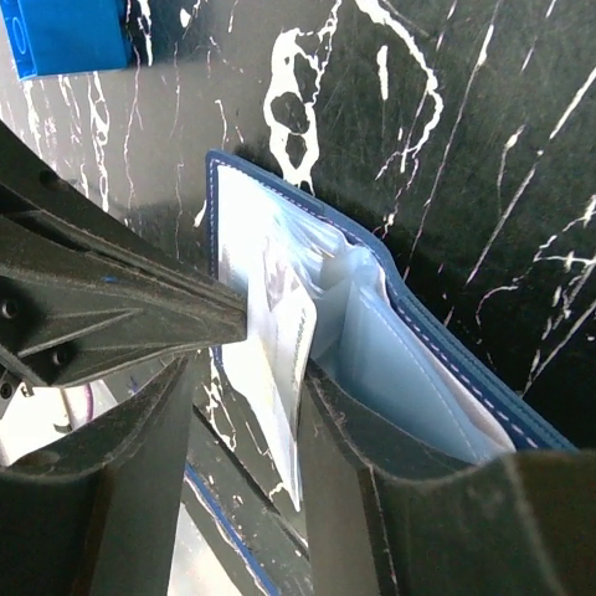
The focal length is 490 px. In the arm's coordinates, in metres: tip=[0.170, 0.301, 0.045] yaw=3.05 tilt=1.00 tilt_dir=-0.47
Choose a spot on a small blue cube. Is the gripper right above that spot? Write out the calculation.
Small blue cube: pixel (56, 36)
Spot straight below the gripper: (267, 356)
Offset right in the image: about -0.120 m
Offset up in the image: about 0.085 m
Image right, in the arm's axes = (cos(yaw), sin(yaw)) = (cos(3.05), sin(3.05)) = (-0.996, 0.091)
Image up, in the arm's axes = (-sin(yaw), cos(yaw)) = (-0.091, -0.996)
Move = offset right * image right + offset up * image up = -0.120 * (-0.996, 0.091) + 0.085 * (-0.091, -0.996) = (0.112, -0.096) m
Goal = tip + move = (0.170, 0.301) + (0.112, -0.096) = (0.282, 0.205) m
Distance to move = sqrt(0.112^2 + (-0.096)^2) = 0.148 m
Lined up (within 0.02 m)? 0.148 >= 0.02, so no
